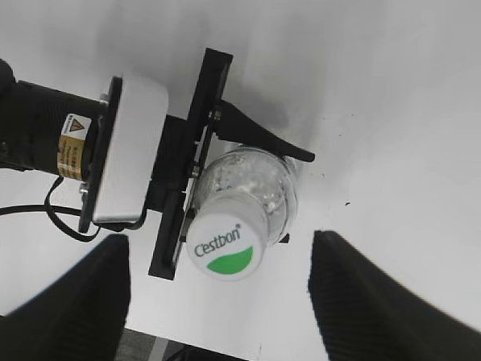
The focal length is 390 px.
Is the gripper positioned right of where the bottle is?
A: No
B: Yes
-> A
How should the bottle @ (245, 197) be displaced, using the camera's left/right, up/down and forward/back directions, so that it sits where the white cap @ (227, 234) is? In m, please.
-> 0.007 m left / 0.013 m down / 0.014 m back.
